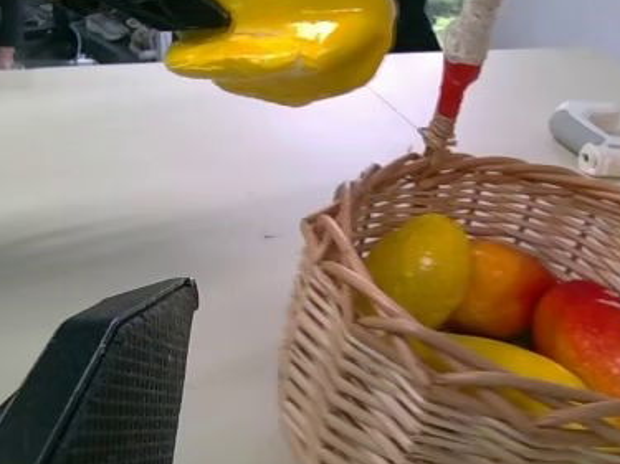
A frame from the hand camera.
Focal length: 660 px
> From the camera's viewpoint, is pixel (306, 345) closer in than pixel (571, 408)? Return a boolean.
false
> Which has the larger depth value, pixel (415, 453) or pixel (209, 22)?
I'd go with pixel (209, 22).
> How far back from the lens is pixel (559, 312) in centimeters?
29.8 cm.
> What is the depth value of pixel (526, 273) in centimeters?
I'd say 31.9 cm.
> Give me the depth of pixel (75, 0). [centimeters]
Around 29.1 cm.
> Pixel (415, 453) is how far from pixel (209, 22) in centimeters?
Best guess: 17.6 cm.
